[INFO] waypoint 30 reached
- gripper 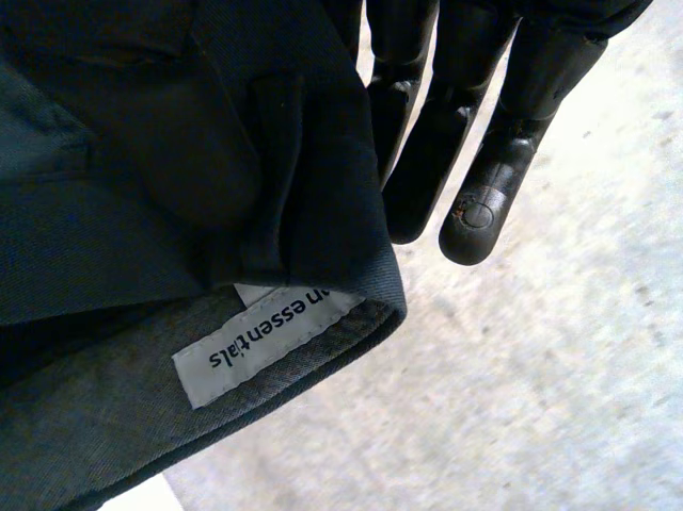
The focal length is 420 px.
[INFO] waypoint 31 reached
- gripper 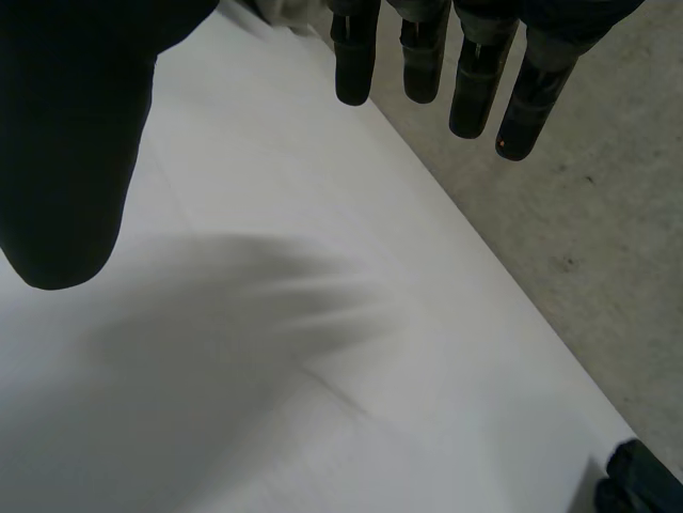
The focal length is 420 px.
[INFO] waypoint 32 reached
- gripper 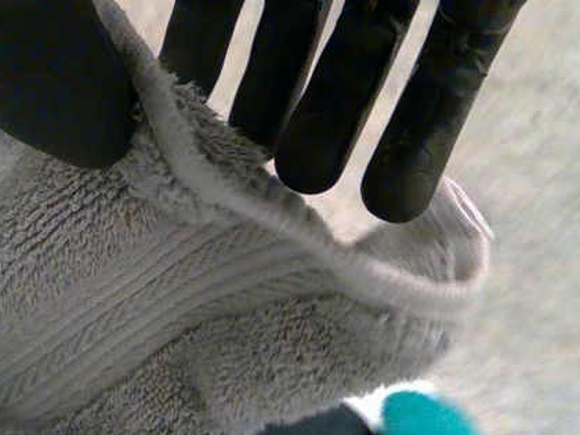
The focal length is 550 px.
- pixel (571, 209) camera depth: 53.6 cm
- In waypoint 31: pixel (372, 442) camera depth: 20.0 cm
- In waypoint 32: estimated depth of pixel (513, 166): 54.6 cm
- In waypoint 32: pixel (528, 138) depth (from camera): 53.8 cm
